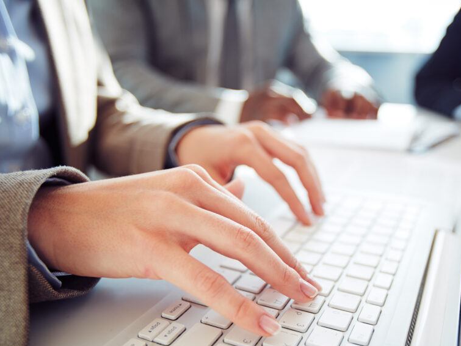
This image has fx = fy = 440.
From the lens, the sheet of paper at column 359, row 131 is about 61.6cm away.
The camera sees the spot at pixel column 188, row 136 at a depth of 39.7cm.
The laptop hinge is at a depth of 22.2cm.
